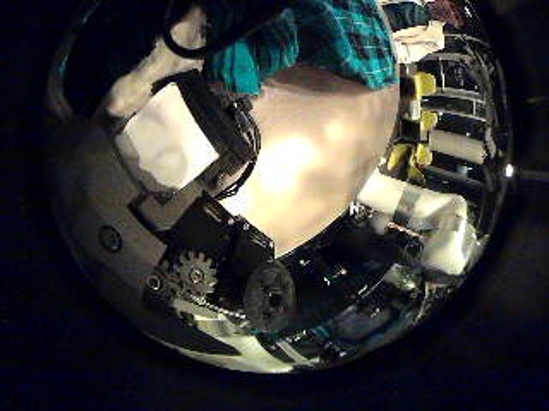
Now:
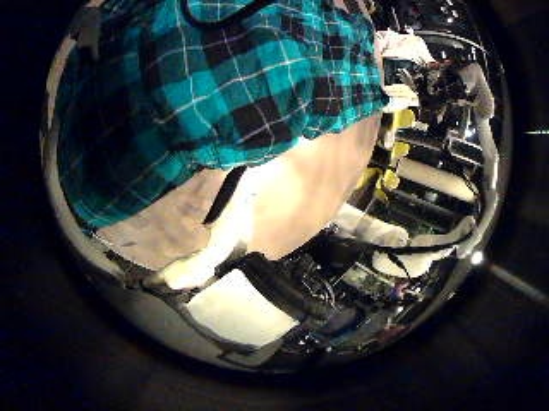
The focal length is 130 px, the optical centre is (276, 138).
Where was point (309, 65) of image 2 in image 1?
out of view
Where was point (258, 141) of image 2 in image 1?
moved
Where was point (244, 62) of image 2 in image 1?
out of view
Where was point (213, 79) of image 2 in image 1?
out of view
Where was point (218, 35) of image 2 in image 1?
out of view
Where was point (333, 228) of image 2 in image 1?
[365, 213]
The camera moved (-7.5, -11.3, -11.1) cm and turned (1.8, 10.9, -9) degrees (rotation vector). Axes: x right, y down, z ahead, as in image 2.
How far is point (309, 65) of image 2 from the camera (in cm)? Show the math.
Match in image 1: out of view, so can't triangulate
Depth ≈ 11.1 cm
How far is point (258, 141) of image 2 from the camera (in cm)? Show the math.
Match in image 1: it moved, so can't triangulate
Depth ≈ 9.4 cm
